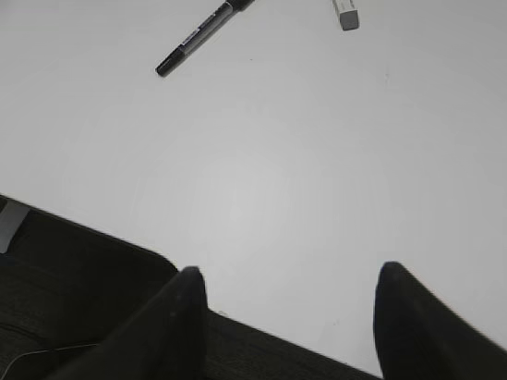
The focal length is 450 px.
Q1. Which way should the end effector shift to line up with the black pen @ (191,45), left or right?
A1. left

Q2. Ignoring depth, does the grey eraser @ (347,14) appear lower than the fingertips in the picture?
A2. no

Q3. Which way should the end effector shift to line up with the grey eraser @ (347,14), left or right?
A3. right

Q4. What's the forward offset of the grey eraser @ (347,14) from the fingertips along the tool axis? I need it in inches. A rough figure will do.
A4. 13 in

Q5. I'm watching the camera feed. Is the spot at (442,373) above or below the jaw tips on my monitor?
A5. below

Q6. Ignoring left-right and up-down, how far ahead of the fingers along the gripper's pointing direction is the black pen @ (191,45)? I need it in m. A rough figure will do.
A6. 0.32 m

